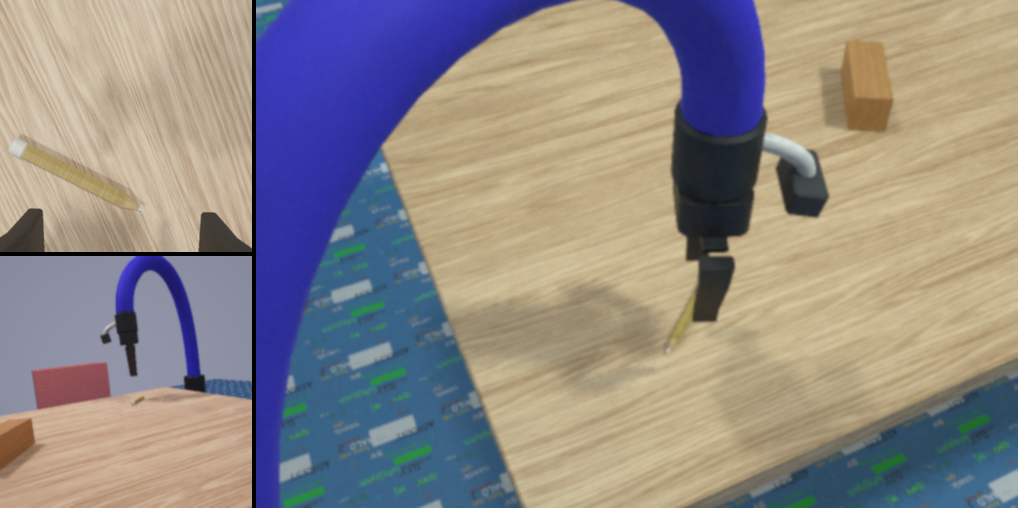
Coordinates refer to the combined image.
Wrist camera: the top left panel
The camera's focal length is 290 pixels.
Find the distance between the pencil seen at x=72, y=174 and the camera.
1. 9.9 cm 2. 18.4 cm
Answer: 2. 18.4 cm
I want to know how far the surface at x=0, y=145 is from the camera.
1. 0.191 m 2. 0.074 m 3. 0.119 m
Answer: 1. 0.191 m
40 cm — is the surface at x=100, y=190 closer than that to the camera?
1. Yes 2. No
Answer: 1. Yes
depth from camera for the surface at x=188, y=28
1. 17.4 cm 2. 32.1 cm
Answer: 1. 17.4 cm
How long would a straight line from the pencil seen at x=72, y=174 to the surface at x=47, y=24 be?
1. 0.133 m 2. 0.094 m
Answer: 2. 0.094 m
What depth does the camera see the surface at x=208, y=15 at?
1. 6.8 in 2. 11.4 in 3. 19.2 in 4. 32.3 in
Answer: 1. 6.8 in
